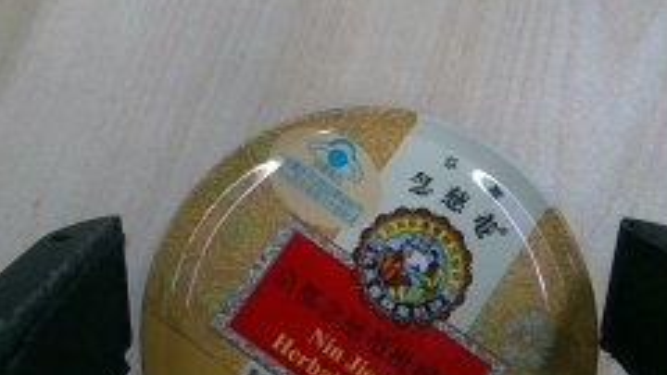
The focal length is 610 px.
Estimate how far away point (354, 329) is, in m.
0.092
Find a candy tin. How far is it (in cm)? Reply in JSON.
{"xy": [368, 309], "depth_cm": 9.3}
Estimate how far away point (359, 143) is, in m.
0.097
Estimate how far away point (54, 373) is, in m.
0.070
